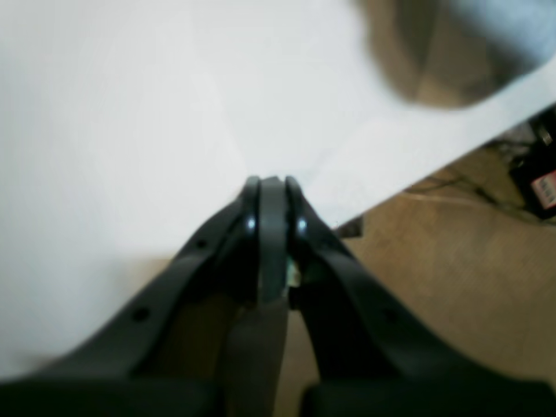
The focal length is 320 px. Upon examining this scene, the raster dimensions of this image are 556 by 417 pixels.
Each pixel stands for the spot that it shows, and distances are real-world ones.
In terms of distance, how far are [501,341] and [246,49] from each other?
114.8 cm

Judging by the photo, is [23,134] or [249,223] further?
[23,134]

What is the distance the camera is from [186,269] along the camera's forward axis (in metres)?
0.074

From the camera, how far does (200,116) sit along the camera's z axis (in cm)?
11.3

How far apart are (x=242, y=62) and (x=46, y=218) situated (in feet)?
0.388

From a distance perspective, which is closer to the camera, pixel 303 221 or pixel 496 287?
pixel 303 221

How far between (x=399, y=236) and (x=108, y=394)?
874mm

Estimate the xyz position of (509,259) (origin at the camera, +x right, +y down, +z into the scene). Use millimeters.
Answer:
(604, 134, 830)

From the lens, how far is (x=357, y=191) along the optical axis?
11.6 centimetres

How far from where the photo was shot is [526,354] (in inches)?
36.64

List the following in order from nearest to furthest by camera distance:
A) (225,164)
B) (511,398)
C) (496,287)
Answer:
(511,398) → (225,164) → (496,287)

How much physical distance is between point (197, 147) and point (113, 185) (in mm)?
42

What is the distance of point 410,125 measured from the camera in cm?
10.5

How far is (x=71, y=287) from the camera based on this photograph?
0.163m

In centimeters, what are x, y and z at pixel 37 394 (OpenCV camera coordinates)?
(-3.1, 2.4, 3.9)

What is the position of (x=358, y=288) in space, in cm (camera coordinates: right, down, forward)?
(1.7, 1.7, 6.9)

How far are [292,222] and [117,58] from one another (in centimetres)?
8.3

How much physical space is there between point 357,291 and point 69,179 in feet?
0.420

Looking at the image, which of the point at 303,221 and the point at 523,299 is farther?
the point at 523,299

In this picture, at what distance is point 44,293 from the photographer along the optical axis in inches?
6.68

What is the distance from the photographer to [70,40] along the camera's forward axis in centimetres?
10.7

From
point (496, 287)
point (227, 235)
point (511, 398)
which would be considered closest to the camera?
point (511, 398)

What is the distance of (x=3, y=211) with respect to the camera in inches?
5.83
